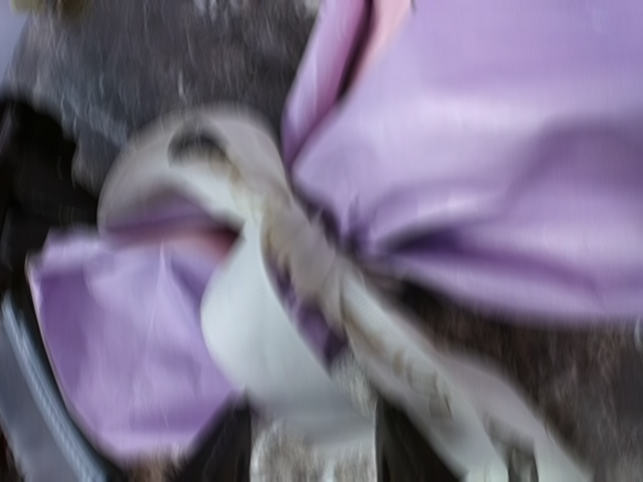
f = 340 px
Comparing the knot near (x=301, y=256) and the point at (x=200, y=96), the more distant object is the point at (x=200, y=96).
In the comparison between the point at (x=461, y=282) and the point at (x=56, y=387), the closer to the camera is the point at (x=461, y=282).
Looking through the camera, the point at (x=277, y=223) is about 3.0 inches away.
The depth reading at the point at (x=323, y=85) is 3.4 inches.
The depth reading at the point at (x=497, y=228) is 2.7 inches.
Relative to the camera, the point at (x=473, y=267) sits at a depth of 2.8 inches.
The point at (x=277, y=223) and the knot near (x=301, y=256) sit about 0.4 inches from each other.
